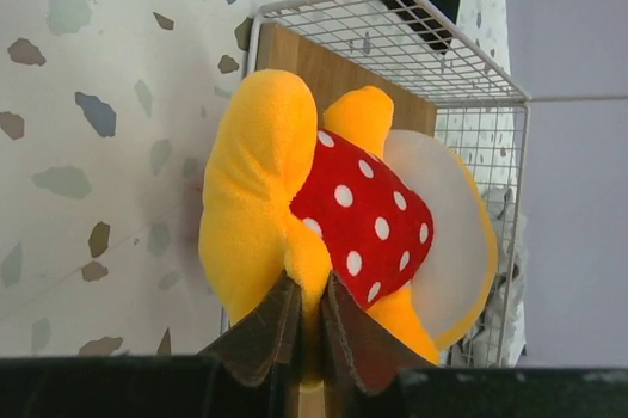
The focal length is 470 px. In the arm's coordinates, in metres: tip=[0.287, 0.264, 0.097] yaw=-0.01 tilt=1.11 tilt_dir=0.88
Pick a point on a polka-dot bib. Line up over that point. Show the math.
Polka-dot bib: pixel (373, 223)
Spot straight below the gripper: (156, 249)
Gap right in the picture ≈ 0.025 m
Gap up in the picture ≈ 0.015 m
Picture right, in the arm's axes = (cos(yaw), sin(yaw)) = (cos(-0.01), sin(-0.01)) = (1.000, -0.010)
Picture up, in the arm's axes = (-sin(yaw), cos(yaw)) = (0.010, 1.000)
Move = gap right × picture right + gap up × picture up = 0.025 × (1.000, -0.010) + 0.015 × (0.010, 1.000) = (0.025, 0.015) m
Target = tip + move = (0.287, 0.264) + (0.025, 0.015) = (0.312, 0.279) m
Length of the move = √(0.025² + 0.015²) = 0.029 m
Lined up before moving (within 0.02 m)? 0.029 ≥ 0.02, so no
